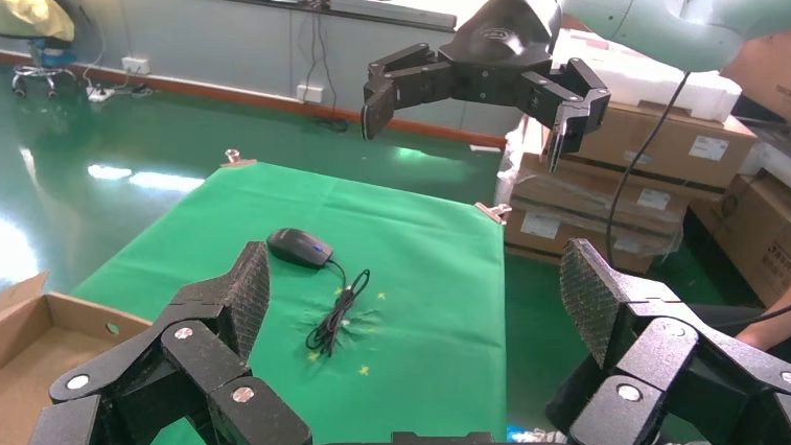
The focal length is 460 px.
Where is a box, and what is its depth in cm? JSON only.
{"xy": [6, 356], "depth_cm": 49.7}
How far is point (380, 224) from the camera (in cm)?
79.8
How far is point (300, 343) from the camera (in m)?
0.568
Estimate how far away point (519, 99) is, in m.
0.303
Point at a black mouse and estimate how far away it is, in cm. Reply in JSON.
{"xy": [299, 248], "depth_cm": 67.9}
